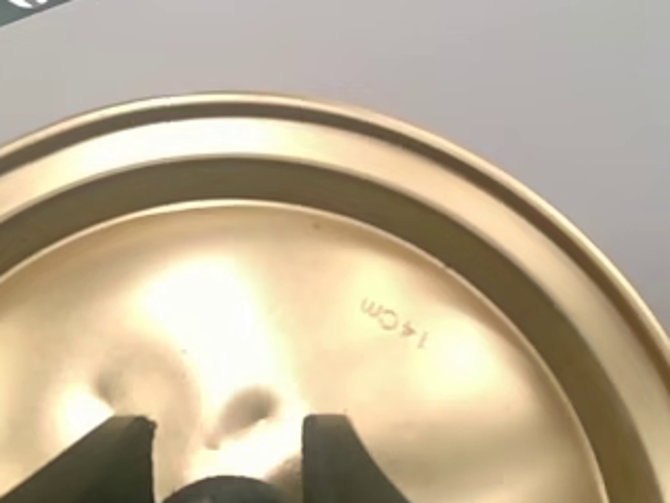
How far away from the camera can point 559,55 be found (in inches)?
17.85

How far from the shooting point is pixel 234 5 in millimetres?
429

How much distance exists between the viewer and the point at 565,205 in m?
0.46

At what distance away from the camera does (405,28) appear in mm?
442

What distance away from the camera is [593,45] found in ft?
1.49

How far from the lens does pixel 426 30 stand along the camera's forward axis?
44.3cm

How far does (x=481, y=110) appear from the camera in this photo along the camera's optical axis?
1.481ft

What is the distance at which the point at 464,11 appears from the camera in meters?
0.45

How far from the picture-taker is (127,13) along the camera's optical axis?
1.388 feet

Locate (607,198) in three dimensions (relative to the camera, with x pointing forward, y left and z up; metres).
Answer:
(0.467, -0.154, 0.030)

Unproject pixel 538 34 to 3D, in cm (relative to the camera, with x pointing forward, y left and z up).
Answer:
(45.1, -11.1, 11.9)
